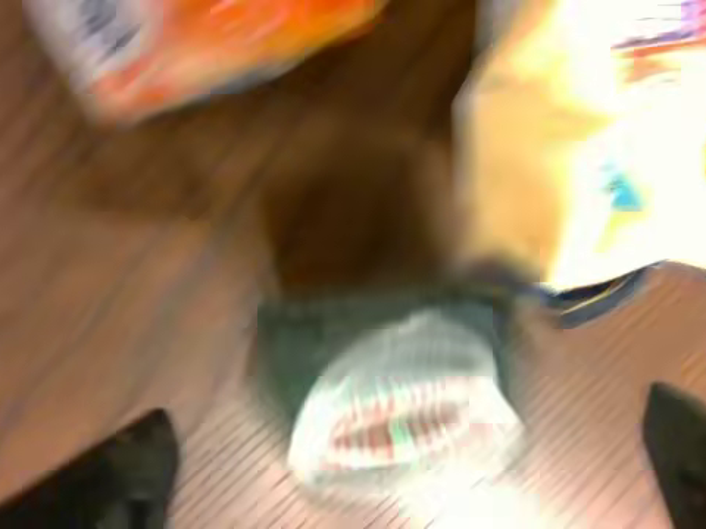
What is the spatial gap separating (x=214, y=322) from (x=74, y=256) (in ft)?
0.147

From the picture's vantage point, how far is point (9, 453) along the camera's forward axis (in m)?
0.159

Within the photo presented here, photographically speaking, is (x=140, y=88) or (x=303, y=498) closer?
(x=140, y=88)

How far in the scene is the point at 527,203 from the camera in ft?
0.377

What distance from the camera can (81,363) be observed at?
156 millimetres

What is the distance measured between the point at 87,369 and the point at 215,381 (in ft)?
0.127

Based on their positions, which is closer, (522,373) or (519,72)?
(519,72)

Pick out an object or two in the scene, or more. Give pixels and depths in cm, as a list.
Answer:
- container [399,412]: 12.4 cm
- yellow-white bag [634,132]: 11.3 cm
- orange packet [208,43]: 11.6 cm

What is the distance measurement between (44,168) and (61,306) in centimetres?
4.1

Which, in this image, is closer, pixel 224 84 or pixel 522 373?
pixel 224 84

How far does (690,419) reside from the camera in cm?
7.6

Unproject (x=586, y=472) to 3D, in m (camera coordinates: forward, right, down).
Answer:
(0.189, 0.097, 0.086)

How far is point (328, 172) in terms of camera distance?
0.500 feet

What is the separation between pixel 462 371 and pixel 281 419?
73 millimetres

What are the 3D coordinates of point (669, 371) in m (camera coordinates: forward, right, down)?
(0.184, 0.130, 0.044)

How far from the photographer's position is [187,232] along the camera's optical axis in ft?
0.498

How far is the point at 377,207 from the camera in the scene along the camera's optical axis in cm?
15.6

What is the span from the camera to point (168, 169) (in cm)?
14.7
